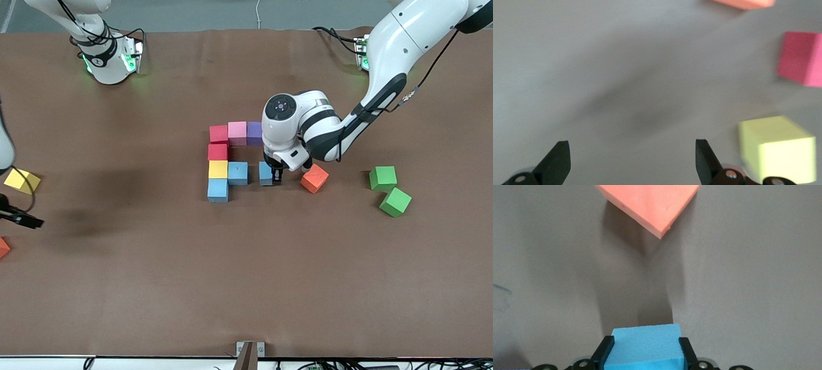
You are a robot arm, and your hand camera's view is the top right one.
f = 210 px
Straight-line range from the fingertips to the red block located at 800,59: 22.2cm.
